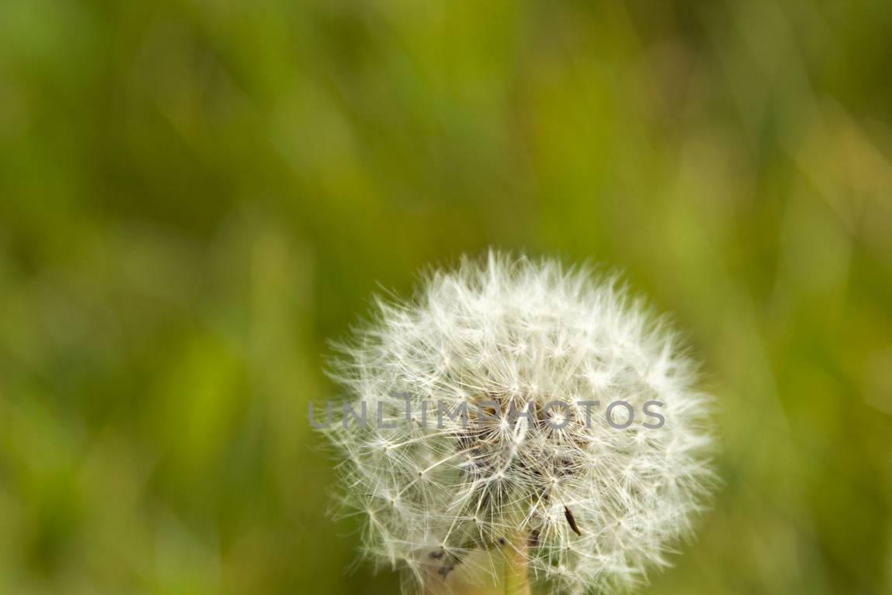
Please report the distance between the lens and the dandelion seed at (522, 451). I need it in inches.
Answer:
approx. 7.5 inches
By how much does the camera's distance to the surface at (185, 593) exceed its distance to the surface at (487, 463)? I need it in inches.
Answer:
approx. 3.4 inches
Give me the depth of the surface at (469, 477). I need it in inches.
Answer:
approx. 7.6 inches
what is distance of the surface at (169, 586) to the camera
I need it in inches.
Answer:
approx. 11.2 inches
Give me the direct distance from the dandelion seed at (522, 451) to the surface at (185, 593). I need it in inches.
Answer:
approx. 4.1 inches
